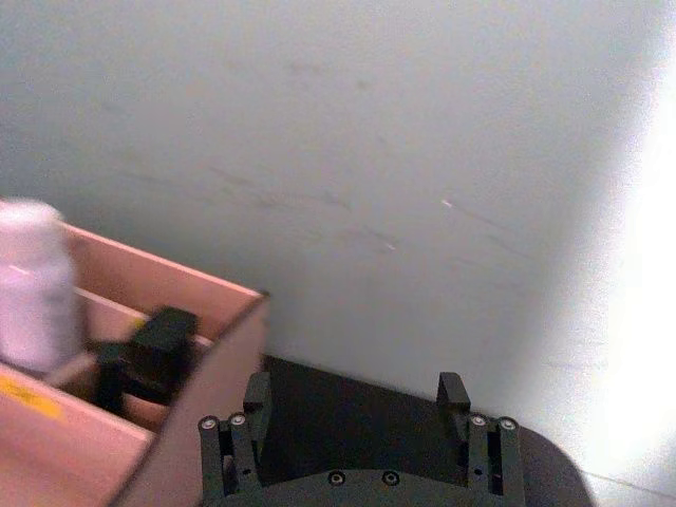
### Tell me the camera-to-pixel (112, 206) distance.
42 centimetres.

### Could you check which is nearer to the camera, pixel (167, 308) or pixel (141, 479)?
Pixel (141, 479).

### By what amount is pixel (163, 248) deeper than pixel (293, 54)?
10 centimetres.

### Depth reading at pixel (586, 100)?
30 centimetres.

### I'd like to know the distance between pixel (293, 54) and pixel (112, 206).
24 centimetres.

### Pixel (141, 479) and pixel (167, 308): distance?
9 centimetres.

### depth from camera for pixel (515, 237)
36 centimetres.

